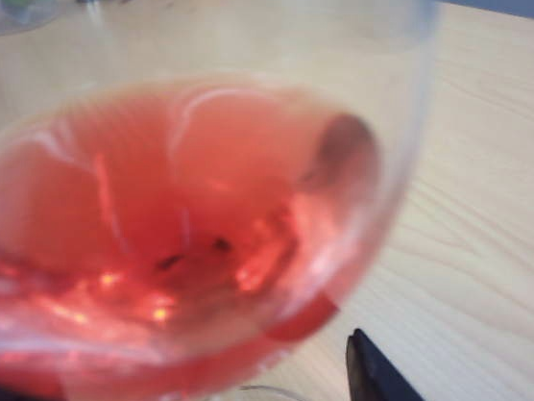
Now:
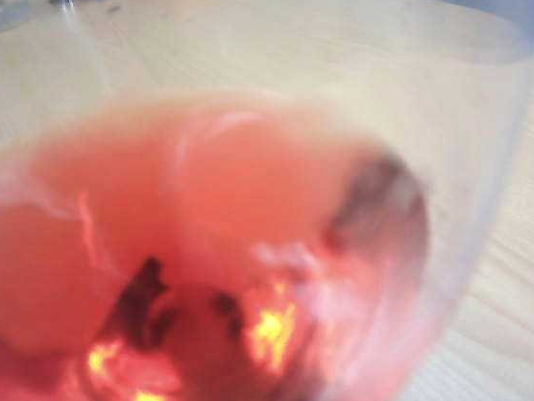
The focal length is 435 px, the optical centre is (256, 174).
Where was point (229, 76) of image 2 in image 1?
[245, 70]
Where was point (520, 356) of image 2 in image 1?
[506, 326]
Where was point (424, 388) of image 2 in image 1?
[413, 351]
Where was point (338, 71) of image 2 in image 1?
[351, 64]
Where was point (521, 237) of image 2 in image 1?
[518, 219]
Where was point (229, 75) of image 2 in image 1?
[245, 69]
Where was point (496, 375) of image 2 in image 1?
[481, 342]
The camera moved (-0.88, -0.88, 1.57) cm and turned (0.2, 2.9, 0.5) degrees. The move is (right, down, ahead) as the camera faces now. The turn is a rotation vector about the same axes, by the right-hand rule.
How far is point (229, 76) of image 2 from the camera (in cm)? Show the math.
Match in image 1: (245, 70)
Lens distortion: small
With the camera's turn undone = (245, 70) rotated by (-0.2, -2.9, -0.5) degrees = (222, 72)
Disparity in x = 222 − 229 = -7 px, too small to triangulate
Depth ≈ 44.8 cm
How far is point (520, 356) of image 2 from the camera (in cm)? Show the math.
Match in image 1: (506, 326)
Lens distortion: small
With the camera's turn undone = (506, 326) rotated by (-0.2, -2.9, -0.5) degrees = (479, 322)
Disparity in x = 479 − 520 = -41 px
Pixels from centre = 479 − 256 = 223 px
Depth = (focal length × move right − pixels from centre × move ahead) ÷ disparity = (435 × (-0.88) − 223 × 1.57) ÷ (-41) = (-382.8 − 350.11) ÷ (-41) = -732.91 ÷ (-41) = 17.9 cm
